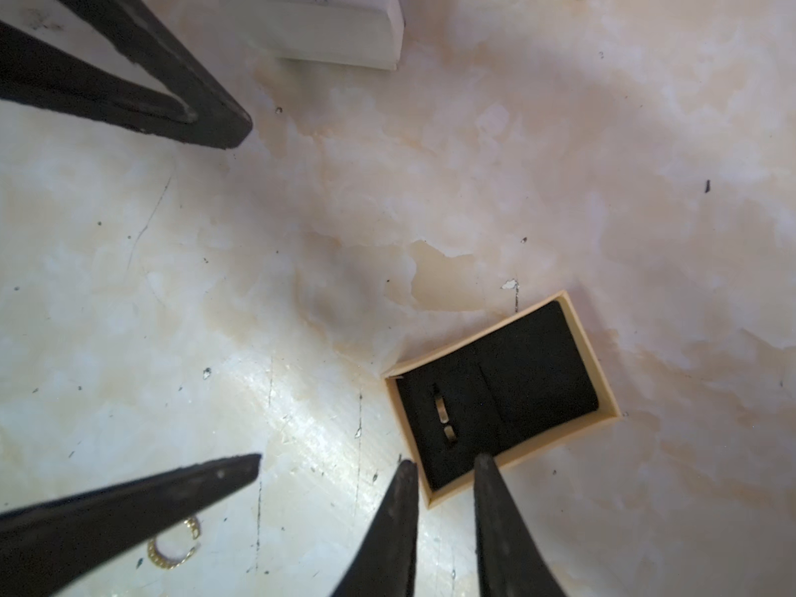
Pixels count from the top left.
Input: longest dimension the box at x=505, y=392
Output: I'd guess 79 millimetres.
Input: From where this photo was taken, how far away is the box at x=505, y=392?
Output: 133 millimetres or so.
